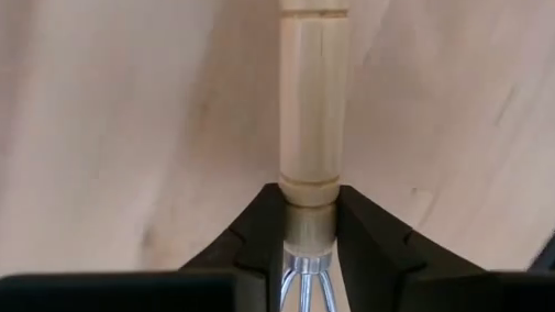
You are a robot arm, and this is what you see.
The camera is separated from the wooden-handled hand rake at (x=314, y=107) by 8.8 cm.
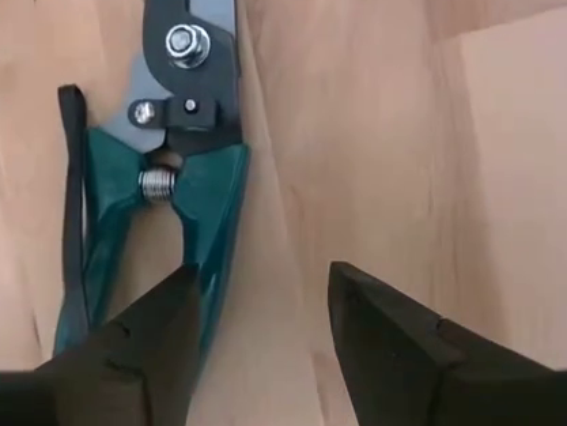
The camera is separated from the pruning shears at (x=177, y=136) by 11.9 cm.
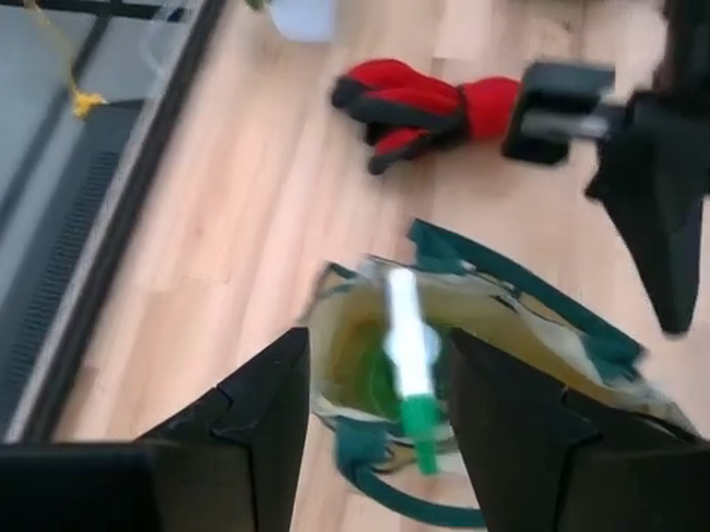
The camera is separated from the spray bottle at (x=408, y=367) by 21.1 cm.
